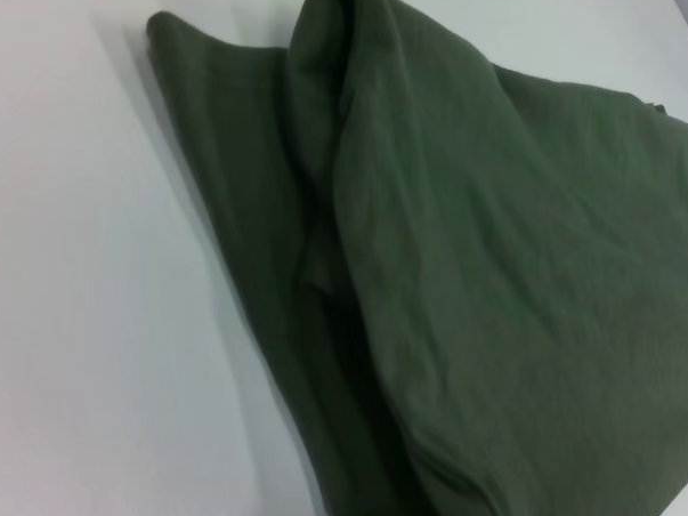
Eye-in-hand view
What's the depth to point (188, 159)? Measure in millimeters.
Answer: 229 mm
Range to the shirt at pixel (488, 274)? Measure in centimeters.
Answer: 29.7 cm
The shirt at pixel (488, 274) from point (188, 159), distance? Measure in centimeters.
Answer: 13.7 cm
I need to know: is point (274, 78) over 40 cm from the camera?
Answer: no
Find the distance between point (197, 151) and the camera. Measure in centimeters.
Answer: 23.1 cm
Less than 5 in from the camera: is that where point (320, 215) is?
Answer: no
